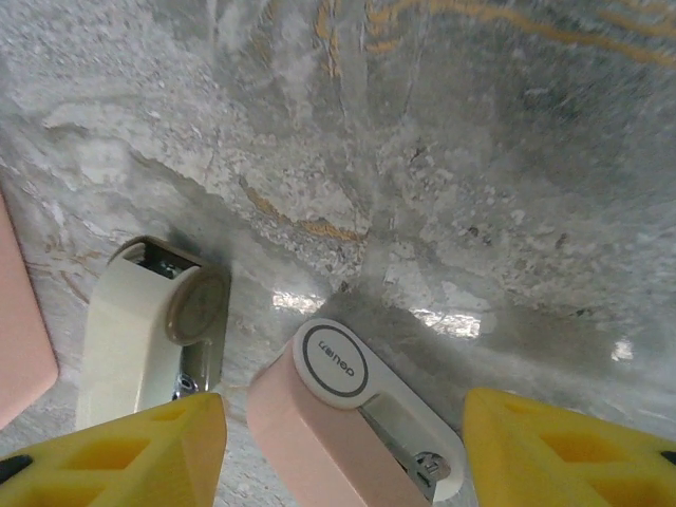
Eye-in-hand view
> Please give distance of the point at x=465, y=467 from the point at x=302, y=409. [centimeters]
It comes to 5.9 centimeters.
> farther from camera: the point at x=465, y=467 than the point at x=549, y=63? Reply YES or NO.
YES
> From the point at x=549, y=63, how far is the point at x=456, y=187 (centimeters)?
It comes to 3.0 centimeters.
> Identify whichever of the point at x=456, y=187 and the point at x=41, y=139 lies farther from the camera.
I think the point at x=41, y=139.
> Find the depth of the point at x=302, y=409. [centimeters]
It's 9.7 centimeters away.
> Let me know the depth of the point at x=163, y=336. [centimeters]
Estimated at 11.4 centimeters.
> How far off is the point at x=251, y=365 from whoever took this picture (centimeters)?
14.4 centimeters or so.
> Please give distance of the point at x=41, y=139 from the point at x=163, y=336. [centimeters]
Best guess: 9.0 centimeters.
